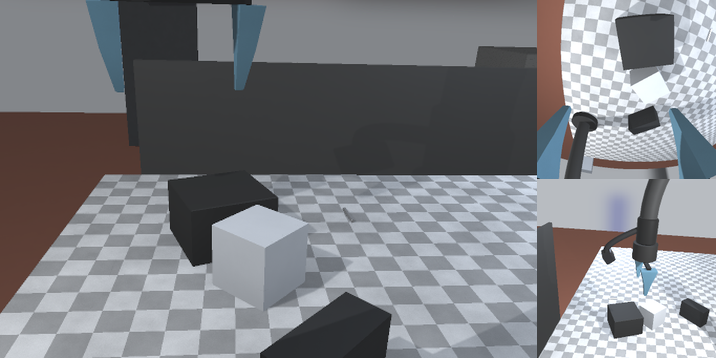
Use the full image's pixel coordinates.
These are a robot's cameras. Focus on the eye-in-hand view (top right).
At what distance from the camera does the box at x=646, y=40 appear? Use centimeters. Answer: About 16.6 centimeters from the camera.
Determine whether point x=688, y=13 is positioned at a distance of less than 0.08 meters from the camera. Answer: nope
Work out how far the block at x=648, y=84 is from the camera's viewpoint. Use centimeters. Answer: Close to 21.6 centimeters.
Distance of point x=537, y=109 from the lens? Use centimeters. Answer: Point x=537, y=109 sits about 168.4 centimeters away.
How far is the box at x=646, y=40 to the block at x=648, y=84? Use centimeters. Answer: 8.2 centimeters or so.
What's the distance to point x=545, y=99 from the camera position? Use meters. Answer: About 1.523 meters from the camera.
